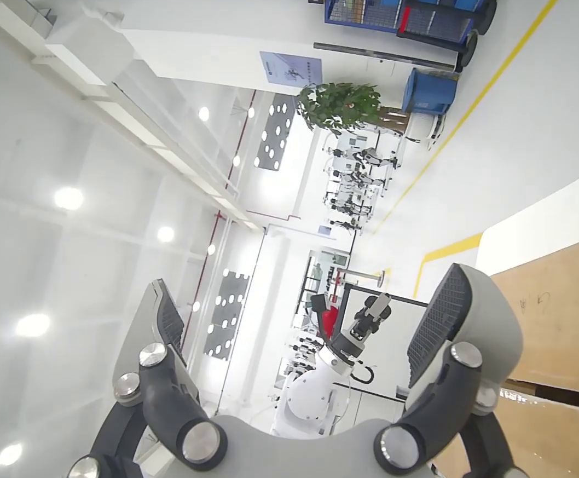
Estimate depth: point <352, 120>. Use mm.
The depth is 3190 millimetres.
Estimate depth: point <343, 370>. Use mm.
The depth is 465 millimetres.
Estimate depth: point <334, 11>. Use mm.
The depth is 2855 millimetres.
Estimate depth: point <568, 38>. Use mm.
The depth is 1282 millimetres.
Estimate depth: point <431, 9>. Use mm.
The depth is 2548 millimetres.
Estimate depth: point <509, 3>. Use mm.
The depth is 2155 millimetres.
